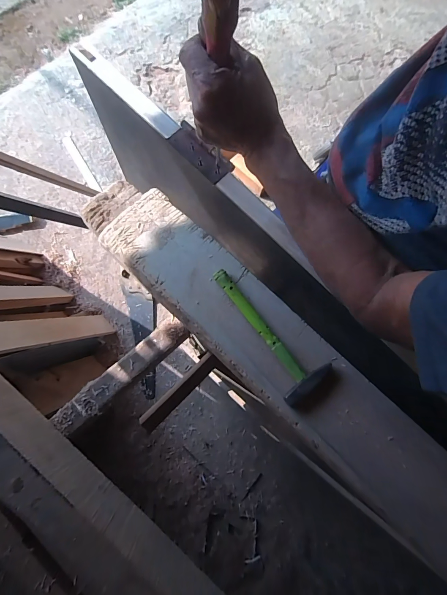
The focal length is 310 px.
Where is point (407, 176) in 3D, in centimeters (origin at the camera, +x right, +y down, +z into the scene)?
(17.1, -11.3, 29.3)

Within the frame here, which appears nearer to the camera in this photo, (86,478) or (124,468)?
(86,478)

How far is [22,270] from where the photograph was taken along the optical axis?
43.13 inches

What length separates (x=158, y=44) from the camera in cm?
151.2

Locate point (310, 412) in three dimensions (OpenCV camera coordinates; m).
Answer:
(0.136, 0.181, 0.492)

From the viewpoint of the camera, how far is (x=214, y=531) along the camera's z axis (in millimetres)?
978

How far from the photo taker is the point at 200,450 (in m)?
1.08

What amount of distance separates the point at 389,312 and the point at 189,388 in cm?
48.1

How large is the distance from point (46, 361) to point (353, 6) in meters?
2.27

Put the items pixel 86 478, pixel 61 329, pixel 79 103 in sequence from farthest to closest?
1. pixel 79 103
2. pixel 61 329
3. pixel 86 478

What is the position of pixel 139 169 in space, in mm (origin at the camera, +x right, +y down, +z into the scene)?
(-187, -285, 701)

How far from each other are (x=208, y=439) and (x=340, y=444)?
706 millimetres

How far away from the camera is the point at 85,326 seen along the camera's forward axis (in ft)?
3.40

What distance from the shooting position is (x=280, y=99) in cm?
150.4

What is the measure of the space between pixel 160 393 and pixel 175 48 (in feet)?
5.28

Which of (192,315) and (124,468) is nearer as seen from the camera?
(192,315)

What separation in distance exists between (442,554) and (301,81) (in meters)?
1.79

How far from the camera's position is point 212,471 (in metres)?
1.07

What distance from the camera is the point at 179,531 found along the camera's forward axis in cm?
98.3

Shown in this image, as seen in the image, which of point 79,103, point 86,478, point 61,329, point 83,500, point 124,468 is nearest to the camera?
point 83,500

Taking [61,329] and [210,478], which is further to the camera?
[210,478]

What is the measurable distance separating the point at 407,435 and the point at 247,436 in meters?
0.70

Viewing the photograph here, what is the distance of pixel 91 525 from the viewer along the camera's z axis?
1.388 ft
